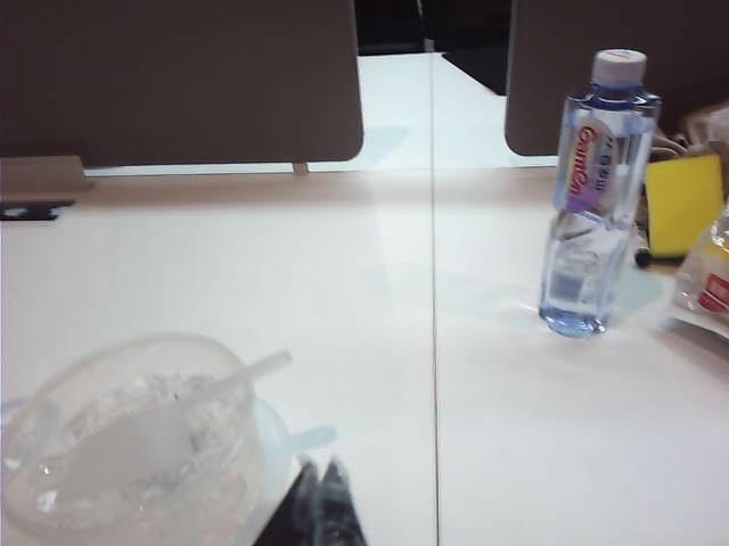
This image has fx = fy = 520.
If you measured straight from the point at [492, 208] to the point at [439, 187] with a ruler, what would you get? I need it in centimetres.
9.2 cm
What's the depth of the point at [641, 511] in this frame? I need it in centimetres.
32.9 cm
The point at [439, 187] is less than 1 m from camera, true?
yes
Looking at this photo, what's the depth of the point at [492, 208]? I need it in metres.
0.662 m
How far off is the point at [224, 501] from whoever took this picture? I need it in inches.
12.9 in
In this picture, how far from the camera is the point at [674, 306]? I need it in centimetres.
45.3 cm
